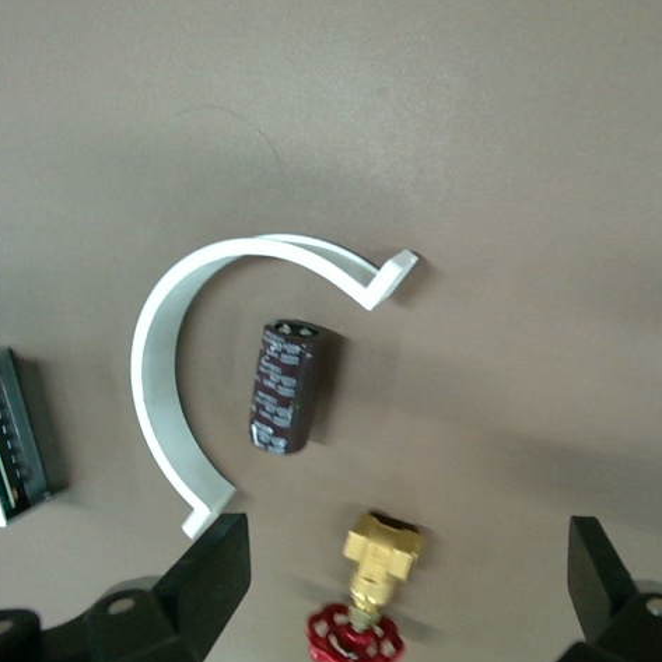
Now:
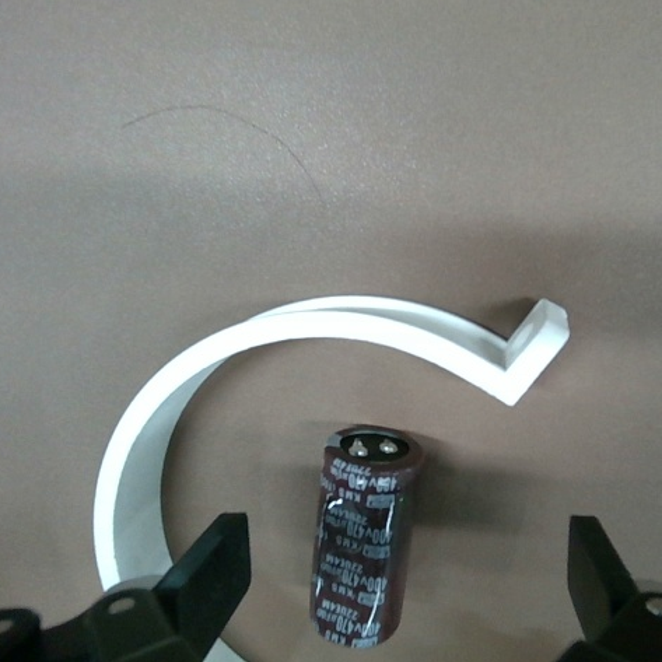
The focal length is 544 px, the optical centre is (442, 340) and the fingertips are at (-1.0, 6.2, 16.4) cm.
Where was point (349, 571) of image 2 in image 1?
[269, 403]
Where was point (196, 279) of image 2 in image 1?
[207, 214]
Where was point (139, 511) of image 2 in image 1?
[159, 353]
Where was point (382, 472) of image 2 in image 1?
[292, 342]
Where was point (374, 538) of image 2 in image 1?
[284, 382]
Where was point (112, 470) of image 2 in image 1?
[143, 324]
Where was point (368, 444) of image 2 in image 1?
[293, 328]
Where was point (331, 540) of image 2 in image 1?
[261, 382]
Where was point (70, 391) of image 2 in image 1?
[129, 277]
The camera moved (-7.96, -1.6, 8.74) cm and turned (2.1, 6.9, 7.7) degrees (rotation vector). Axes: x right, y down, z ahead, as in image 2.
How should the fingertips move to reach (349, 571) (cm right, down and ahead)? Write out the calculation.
In image 1: (269, 403)
Lens distortion: small
Without the rotation = (269, 403) rotated by (-2.1, -6.9, -7.7) degrees = (205, 455)
Parallax in x = 205 − 349 = -144 px
Pixels from centre = 205 − 442 = -237 px
Depth = (focal length × move right − pixels from centre × move ahead) / parallax = (544 × (-7.96) − (-237) × 8.74) / (-144) = (-4330.24 − (-2071.38)) / (-144) = -2258.86 / (-144) = 15.7 cm
Right of the camera = (x − centre x) × depth / focal length = (349 − 442) × 15.7 / 544 = -2.7 cm
Down from the camera = (y − centre y) × depth / focal length = (571 − 340) × 15.7 / 544 = 6.7 cm
Offset = (right, down, depth) − fingertips = (-2.7, 6.7, 15.7) − (-1.0, 6.2, 16.4) = (-1.7, 0.5, -0.7) cm
Between the fingers? yes
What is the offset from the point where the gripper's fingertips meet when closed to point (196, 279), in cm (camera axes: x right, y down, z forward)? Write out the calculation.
In image 1: (207, 214)
Lens distortion: small
Without the rotation = (207, 214) rotated by (-2.1, -6.9, -7.7) degrees = (112, 266)
Parallax in x = 112 − 196 = -84 px
Pixels from centre = 112 − 442 = -330 px
Depth = (focal length × move right − pixels from centre × move ahead) / parallax = (544 × (-7.96) − (-330) × 8.74) / (-84) = (-4330.24 − (-2884.2)) / (-84) = -1446.04 / (-84) = 17.2 cm
Right of the camera = (x − centre x) × depth / focal length = (196 − 442) × 17.2 / 544 = -7.8 cm
Down from the camera = (y − centre y) × depth / focal length = (279 − 340) × 17.2 / 544 = -1.9 cm
Offset = (right, down, depth) − fingertips = (-7.8, -1.9, 17.2) − (-1.0, 6.2, 16.4) = (-6.8, -8.1, 0.8) cm
Between the fingers? no
